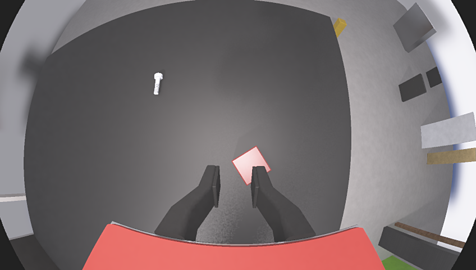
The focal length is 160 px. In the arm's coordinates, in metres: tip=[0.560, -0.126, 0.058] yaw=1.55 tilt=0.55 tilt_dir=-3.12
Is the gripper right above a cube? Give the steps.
Cube: pixel (247, 163)
Going straight down, the gripper lands at: (237, 169)
Offset right in the picture ≈ 0.013 m
Offset up in the picture ≈ 0.007 m
Picture right, in the arm's axes = (cos(yaw), sin(yaw)) = (cos(1.55), sin(1.55)) = (0.021, 1.000)
Picture up, in the arm's axes = (-sin(yaw), cos(yaw)) = (-1.000, 0.021)
Move = offset right × picture right + offset up × picture up = 0.013 × (0.021, 1.000) + 0.007 × (-1.000, 0.021) = (-0.007, 0.013) m
Target = tip + move = (0.560, -0.126) + (-0.007, 0.013) = (0.553, -0.113) m
Distance to move = √((-0.007)² + 0.013²) = 0.015 m
Lined up (within 0.02 m)? 0.015 < 0.02, so yes
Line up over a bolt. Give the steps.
Bolt: pixel (158, 82)
Going straight down, the gripper lands at: (237, 169)
Offset right in the picture ≈ -0.137 m
Offset up in the picture ≈ 0.134 m
Picture right, in the arm's axes = (cos(yaw), sin(yaw)) = (cos(1.55), sin(1.55)) = (0.021, 1.000)
Picture up, in the arm's axes = (-sin(yaw), cos(yaw)) = (-1.000, 0.021)
Move = offset right × picture right + offset up × picture up = -0.137 × (0.021, 1.000) + 0.134 × (-1.000, 0.021) = (-0.137, -0.134) m
Target = tip + move = (0.560, -0.126) + (-0.137, -0.134) = (0.423, -0.260) m
Distance to move = √((-0.137)² + (-0.134)²) = 0.192 m
Lined up before the move (within 0.02 m)? 0.192 ≥ 0.02, so no
